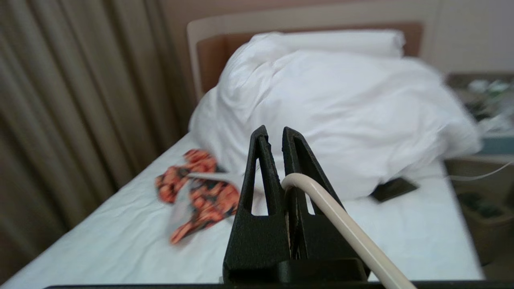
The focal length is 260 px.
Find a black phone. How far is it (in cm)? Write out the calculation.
Position in the image: (398, 186)
Edges: (371, 196), (410, 182)
Size in the image = sqrt((410 - 371)^2 + (196 - 182)^2) = 41 px
Physical size ≈ 14.4 cm
Depth = focal length * physical size / size in the image = 260 * 14.4 / 41 = 91.3 cm
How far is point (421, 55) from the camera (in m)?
1.349
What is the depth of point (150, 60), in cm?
175.5
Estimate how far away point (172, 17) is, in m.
1.821
